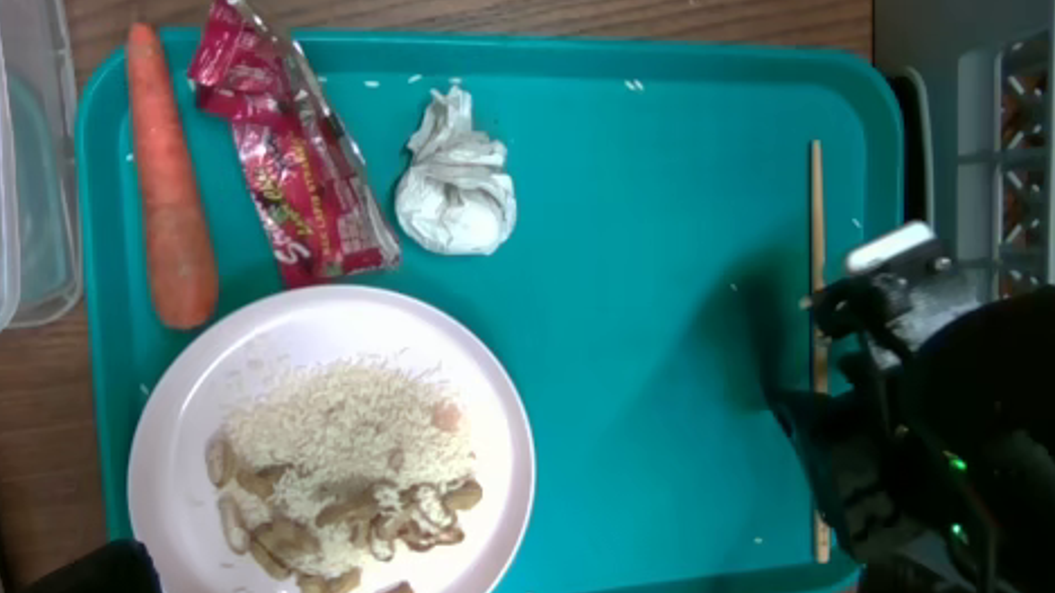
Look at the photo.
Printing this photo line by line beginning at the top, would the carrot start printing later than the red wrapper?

Yes.

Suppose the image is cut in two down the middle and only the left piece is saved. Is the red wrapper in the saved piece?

Yes.

